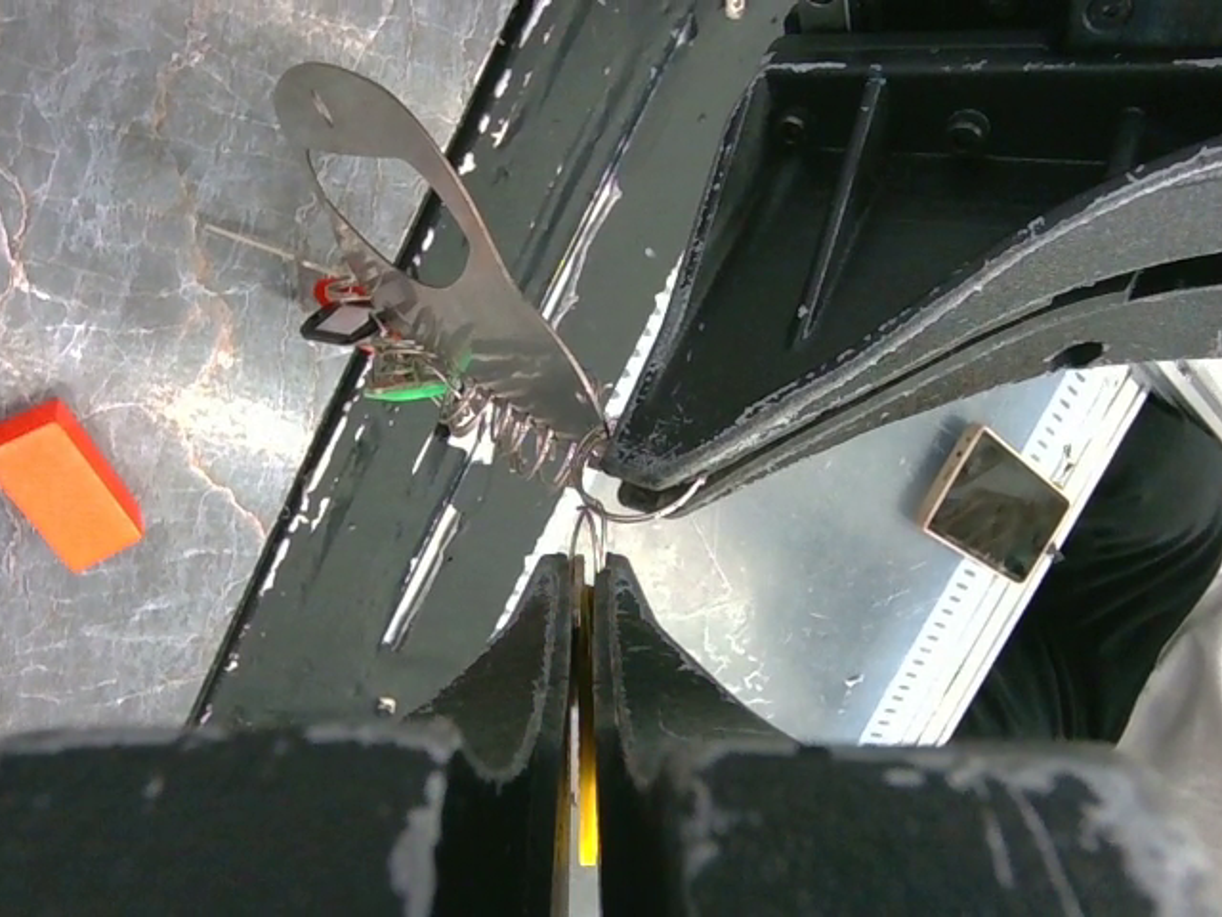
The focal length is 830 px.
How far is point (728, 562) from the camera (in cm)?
47.4
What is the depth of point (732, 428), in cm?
13.0
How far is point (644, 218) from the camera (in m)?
0.368
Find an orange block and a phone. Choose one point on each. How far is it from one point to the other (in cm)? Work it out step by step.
Orange block: pixel (42, 459), depth ≈ 26.1 cm
Phone: pixel (993, 507), depth ≈ 57.5 cm
Offset across the image ≈ 45.7 cm
Depth offset = 57.5 - 26.1 = 31.4 cm
Distance = √(offset across the image² + depth offset²) = √(45.7² + 31.4²) = 55.4 cm
